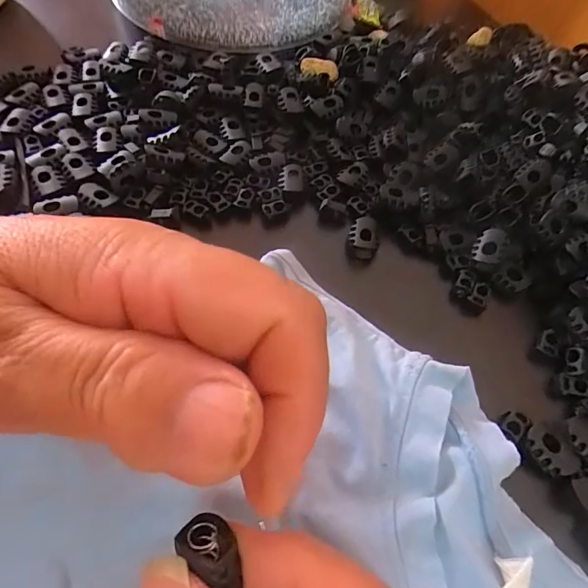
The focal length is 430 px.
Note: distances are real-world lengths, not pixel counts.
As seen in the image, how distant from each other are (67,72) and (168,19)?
78mm

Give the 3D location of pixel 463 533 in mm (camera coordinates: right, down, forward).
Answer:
(62, 87, 155)

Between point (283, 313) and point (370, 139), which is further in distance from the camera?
point (370, 139)

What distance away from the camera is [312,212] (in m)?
0.249

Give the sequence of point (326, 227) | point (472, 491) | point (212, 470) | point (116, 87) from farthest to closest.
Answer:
point (116, 87)
point (326, 227)
point (472, 491)
point (212, 470)

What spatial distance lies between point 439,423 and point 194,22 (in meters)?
0.295

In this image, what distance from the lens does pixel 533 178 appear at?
9.54 inches

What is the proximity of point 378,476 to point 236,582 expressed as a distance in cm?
9.0

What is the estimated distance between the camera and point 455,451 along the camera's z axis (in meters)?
0.168

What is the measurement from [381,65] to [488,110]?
0.077 m

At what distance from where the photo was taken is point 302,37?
0.312 m

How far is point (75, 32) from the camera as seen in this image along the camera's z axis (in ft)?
1.129

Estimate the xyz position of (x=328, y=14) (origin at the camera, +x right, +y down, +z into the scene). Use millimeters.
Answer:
(25, -209, 318)

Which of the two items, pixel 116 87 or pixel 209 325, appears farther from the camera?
pixel 116 87

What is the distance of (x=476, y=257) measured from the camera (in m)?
0.222

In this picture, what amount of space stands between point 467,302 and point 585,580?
0.120 metres

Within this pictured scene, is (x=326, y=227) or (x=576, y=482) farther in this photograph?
(x=326, y=227)

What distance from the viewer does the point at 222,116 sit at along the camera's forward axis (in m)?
0.265

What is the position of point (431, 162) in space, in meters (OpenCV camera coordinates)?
(0.081, -0.078, 0.253)

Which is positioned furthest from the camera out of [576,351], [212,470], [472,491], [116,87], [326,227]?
[116,87]

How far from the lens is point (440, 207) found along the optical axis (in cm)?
23.6

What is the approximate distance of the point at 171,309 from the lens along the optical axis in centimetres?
8.3

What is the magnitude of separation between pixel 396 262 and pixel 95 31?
0.302 m
